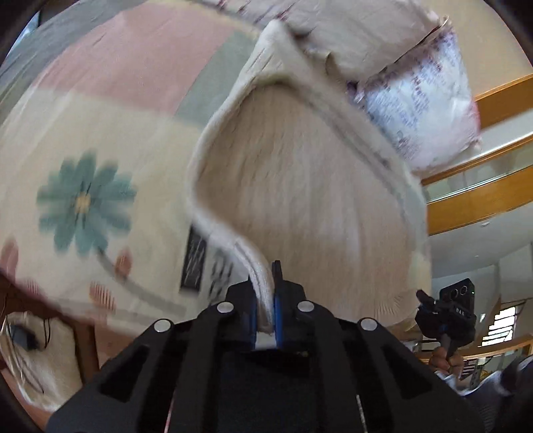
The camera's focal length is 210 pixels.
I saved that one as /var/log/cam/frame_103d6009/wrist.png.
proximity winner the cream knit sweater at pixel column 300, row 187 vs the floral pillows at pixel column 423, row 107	the cream knit sweater
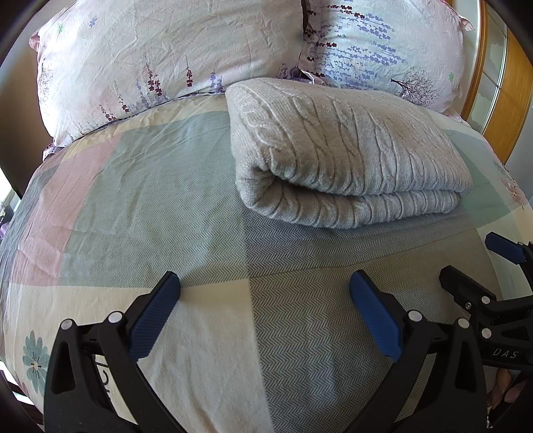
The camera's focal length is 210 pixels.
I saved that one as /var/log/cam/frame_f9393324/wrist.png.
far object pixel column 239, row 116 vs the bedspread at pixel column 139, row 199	the bedspread at pixel column 139, row 199
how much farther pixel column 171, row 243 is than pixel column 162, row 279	1.1 in
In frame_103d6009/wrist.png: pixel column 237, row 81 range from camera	6.7 in
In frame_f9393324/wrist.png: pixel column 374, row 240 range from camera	4.8 in
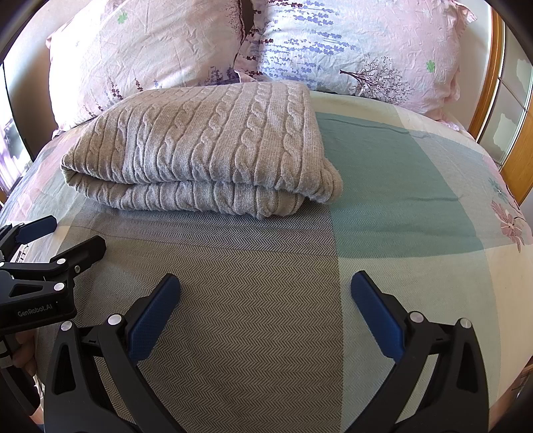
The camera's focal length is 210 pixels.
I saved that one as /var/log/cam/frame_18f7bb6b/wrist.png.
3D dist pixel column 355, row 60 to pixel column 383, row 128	6.2 in
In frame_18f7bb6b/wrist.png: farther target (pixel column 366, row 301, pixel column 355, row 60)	pixel column 355, row 60
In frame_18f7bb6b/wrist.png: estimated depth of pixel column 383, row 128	8.6 in
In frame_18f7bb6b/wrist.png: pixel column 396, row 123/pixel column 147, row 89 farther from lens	pixel column 147, row 89
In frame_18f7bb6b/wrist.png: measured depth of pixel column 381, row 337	2.8 in
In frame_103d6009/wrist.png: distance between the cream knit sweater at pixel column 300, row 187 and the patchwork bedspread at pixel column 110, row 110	6.8 in
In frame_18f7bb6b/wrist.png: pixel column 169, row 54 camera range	9.5 in
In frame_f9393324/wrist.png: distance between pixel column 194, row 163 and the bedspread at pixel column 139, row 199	2.3 in
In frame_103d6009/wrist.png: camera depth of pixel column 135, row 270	3.7 in
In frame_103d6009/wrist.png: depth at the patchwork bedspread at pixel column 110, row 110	3.9 in
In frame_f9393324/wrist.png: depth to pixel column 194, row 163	6.8 in
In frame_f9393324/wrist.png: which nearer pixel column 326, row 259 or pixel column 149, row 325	pixel column 149, row 325
